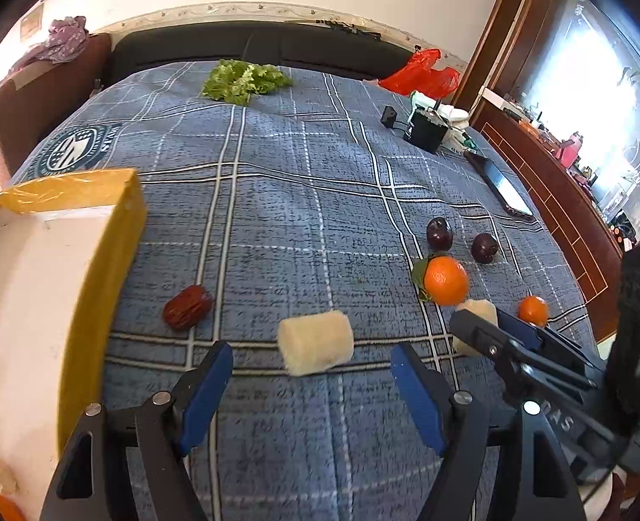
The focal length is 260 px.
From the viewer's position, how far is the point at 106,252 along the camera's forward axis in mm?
107

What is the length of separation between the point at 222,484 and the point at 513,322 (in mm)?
215

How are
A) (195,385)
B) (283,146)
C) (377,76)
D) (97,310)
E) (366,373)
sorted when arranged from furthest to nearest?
(377,76)
(283,146)
(366,373)
(97,310)
(195,385)

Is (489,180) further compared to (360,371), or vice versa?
(489,180)

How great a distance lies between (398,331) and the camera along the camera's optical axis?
16.1cm

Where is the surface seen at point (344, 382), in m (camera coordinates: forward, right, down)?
(0.133, 0.014, 0.068)

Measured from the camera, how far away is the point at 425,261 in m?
0.195

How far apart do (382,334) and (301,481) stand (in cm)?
10.2

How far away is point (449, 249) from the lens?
0.689 ft

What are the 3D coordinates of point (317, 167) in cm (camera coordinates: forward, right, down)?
(24.5, -0.3, -9.2)

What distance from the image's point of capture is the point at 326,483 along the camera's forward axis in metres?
0.096

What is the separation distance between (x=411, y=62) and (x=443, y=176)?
964mm

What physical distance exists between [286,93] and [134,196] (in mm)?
341

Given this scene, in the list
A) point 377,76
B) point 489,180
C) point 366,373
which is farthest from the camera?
point 377,76

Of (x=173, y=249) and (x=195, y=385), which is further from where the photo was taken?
(x=173, y=249)

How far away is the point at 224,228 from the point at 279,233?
40mm

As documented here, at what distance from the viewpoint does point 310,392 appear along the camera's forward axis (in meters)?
0.126

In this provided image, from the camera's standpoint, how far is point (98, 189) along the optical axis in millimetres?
139

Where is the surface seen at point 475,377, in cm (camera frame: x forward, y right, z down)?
(15.1, 11.5, 8.4)

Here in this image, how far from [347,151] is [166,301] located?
0.221m

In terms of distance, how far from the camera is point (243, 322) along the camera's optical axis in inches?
5.55

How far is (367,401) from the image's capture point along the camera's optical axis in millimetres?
129

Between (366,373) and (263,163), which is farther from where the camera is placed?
(263,163)
